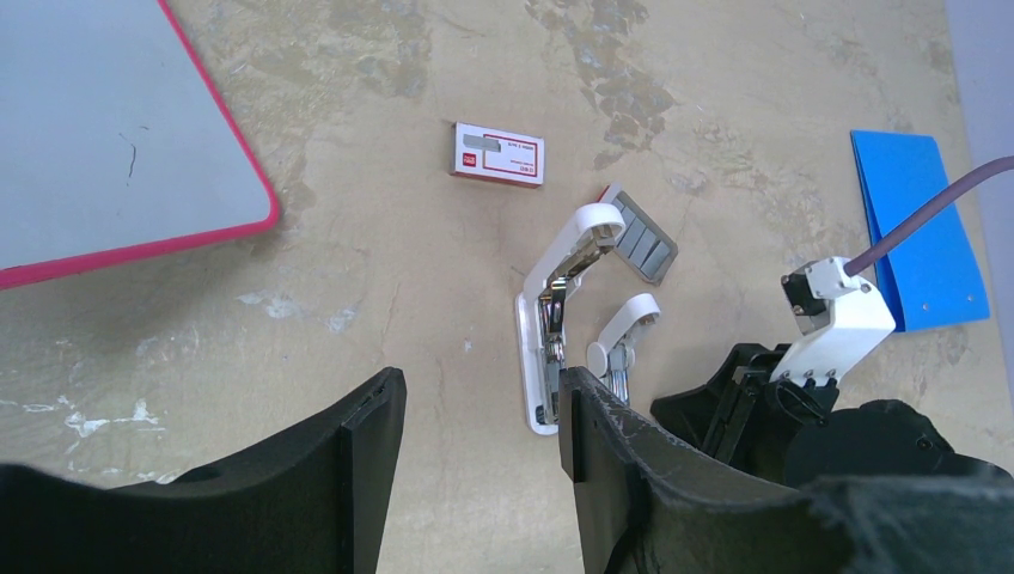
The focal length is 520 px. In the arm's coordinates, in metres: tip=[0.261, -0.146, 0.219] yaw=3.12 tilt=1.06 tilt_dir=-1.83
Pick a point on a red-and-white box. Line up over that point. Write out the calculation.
Red-and-white box: pixel (498, 156)
Where the gripper would land: (379, 382)
Offset right in the picture: about 0.073 m
Offset up in the picture: about 0.163 m
Picture right, in the arm's axes = (cos(yaw), sin(yaw)) = (cos(3.12), sin(3.12)) = (-1.000, 0.022)
Picture up, in the arm's axes = (-sin(yaw), cos(yaw)) = (-0.022, -1.000)
Move = offset right * picture right + offset up * picture up = 0.073 * (-1.000, 0.022) + 0.163 * (-0.022, -1.000) = (-0.077, -0.161) m
New position = tip + move = (0.261, -0.146) + (-0.077, -0.161) = (0.184, -0.307) m
Length of the move = sqrt((-0.077)^2 + (-0.161)^2) = 0.178 m
Lined up to begin with (within 0.02 m)? 0.178 >= 0.02, so no
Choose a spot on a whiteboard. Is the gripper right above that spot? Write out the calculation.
Whiteboard: pixel (135, 182)
Where the gripper would land: (379, 382)
Offset right in the picture: about -0.124 m
Offset up in the picture: about 0.086 m
Picture right, in the arm's axes = (cos(yaw), sin(yaw)) = (cos(3.12), sin(3.12)) = (-1.000, 0.022)
Picture up, in the arm's axes = (-sin(yaw), cos(yaw)) = (-0.022, -1.000)
Move = offset right * picture right + offset up * picture up = -0.124 * (-1.000, 0.022) + 0.086 * (-0.022, -1.000) = (0.122, -0.089) m
New position = tip + move = (0.261, -0.146) + (0.122, -0.089) = (0.383, -0.235) m
Length of the move = sqrt(0.122^2 + (-0.089)^2) = 0.151 m
Lined up (within 0.02 m)? 0.151 >= 0.02, so no
